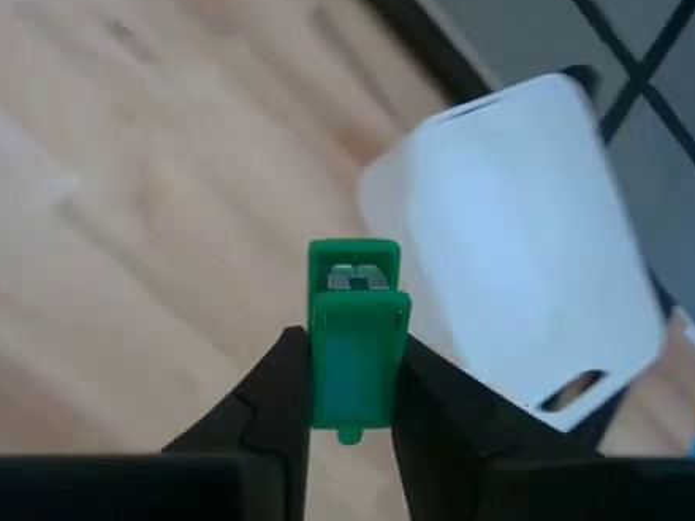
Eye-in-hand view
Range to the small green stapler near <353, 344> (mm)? The small green stapler near <353, 344> sits about 92 mm away.
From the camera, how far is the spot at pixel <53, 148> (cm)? Around 26.8 cm.
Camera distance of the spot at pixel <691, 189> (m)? 1.942 m, roughly.
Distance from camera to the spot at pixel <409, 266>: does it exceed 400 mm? Nope
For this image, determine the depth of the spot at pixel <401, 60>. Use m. Depth: 0.376 m.
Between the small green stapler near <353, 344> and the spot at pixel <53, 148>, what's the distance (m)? 0.251 m
